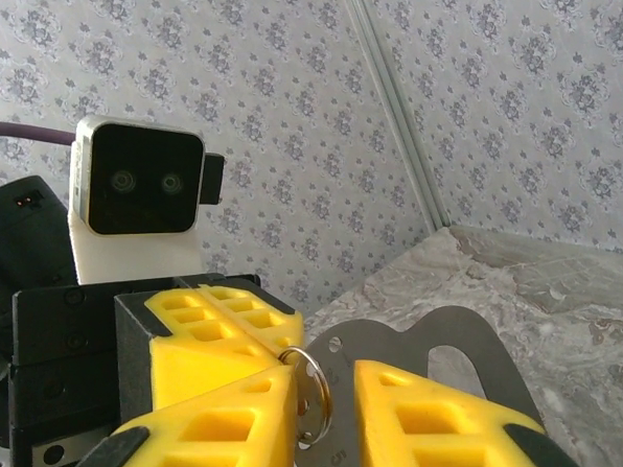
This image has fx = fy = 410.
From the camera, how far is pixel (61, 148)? The depth is 63.4 centimetres.
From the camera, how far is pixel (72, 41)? The depth is 62.1 centimetres.
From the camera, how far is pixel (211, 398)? The depth is 7.5 centimetres.
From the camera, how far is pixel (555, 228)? The depth is 67.2 centimetres.
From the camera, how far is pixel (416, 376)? The depth is 8.1 centimetres.
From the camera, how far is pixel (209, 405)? The depth is 7.3 centimetres.
